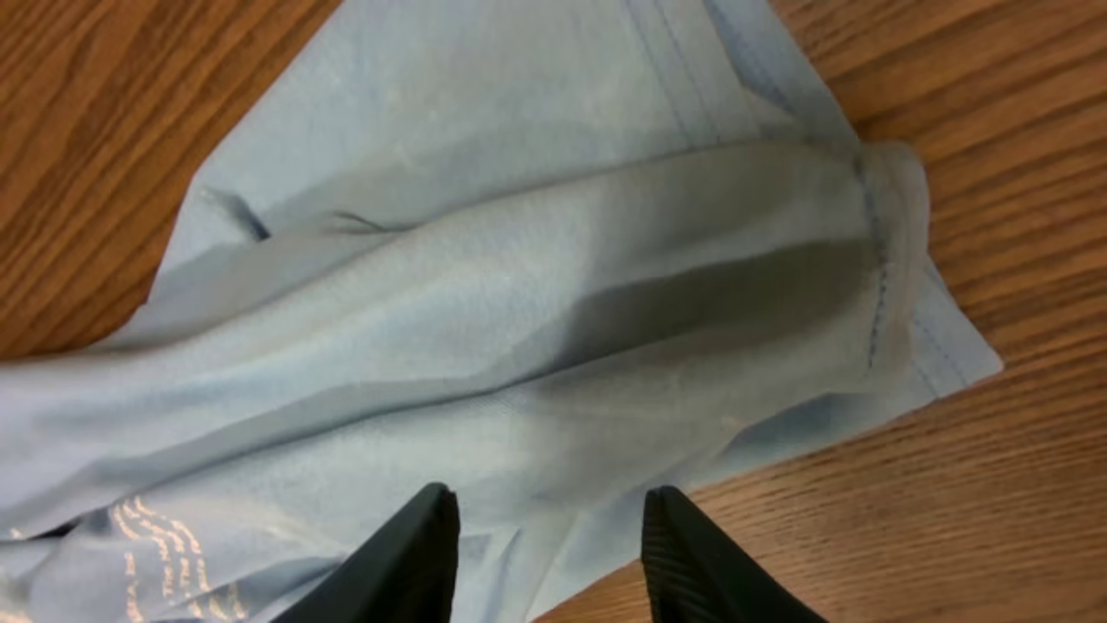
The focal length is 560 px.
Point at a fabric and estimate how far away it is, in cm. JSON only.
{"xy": [547, 284], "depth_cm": 15.4}
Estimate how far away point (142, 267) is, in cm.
21.3
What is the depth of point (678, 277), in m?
0.148
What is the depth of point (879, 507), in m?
0.167
